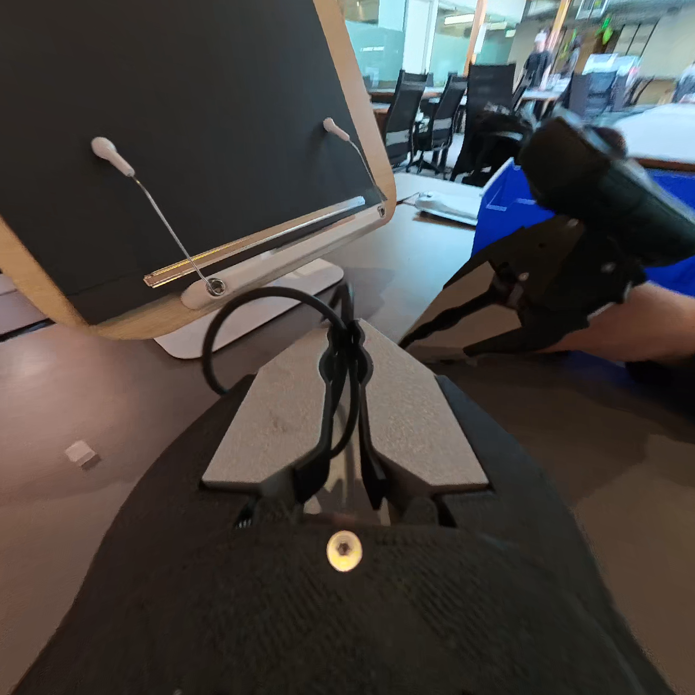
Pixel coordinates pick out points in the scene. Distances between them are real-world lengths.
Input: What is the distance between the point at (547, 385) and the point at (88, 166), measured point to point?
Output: The distance is about 343 millimetres.
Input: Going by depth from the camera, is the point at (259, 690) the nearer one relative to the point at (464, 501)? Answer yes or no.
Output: yes
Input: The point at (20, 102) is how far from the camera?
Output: Roughly 140 millimetres from the viewpoint.
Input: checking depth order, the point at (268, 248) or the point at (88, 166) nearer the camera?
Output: That would be the point at (88, 166).
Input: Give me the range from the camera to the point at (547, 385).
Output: 244 millimetres from the camera.
